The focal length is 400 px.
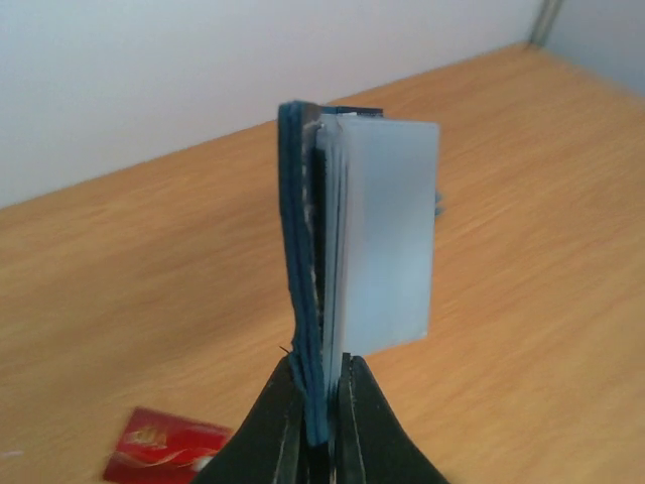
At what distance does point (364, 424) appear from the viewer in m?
0.061

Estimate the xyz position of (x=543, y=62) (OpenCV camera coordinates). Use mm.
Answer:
(400, -316, 697)

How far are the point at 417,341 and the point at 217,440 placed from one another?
0.186m

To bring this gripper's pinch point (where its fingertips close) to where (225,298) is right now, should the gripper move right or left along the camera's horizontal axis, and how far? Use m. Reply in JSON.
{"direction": "left", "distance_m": 0.093}

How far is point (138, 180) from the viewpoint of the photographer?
50.2 cm

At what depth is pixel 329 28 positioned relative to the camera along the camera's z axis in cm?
54.7

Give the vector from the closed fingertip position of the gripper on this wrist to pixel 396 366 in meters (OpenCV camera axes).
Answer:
(0.066, 0.076, 0.244)

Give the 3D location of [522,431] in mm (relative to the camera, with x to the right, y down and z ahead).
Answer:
(158, 149, 303)

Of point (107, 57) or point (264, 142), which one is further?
point (264, 142)

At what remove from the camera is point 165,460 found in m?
0.294

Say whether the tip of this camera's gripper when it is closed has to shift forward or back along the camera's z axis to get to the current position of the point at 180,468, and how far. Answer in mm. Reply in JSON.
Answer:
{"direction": "forward", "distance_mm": 195}

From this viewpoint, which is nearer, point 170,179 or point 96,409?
point 96,409

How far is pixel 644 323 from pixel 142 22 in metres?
0.589

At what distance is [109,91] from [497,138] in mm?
505

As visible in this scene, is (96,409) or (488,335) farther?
(488,335)

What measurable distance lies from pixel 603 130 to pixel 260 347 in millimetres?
563

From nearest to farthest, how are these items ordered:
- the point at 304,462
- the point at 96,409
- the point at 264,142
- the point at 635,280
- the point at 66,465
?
the point at 304,462 → the point at 66,465 → the point at 96,409 → the point at 635,280 → the point at 264,142

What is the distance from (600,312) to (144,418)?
0.417 m

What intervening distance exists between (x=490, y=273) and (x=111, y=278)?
388 mm

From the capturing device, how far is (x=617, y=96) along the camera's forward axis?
618 mm

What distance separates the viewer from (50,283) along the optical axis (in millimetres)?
400

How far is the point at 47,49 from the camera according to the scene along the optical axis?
1.318ft

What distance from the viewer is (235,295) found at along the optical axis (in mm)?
388

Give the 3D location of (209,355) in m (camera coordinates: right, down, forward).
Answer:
(-0.098, 0.103, 0.348)

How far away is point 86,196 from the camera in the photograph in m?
0.485

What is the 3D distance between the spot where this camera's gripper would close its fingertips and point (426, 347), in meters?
0.279

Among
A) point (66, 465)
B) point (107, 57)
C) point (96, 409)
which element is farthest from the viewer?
point (107, 57)
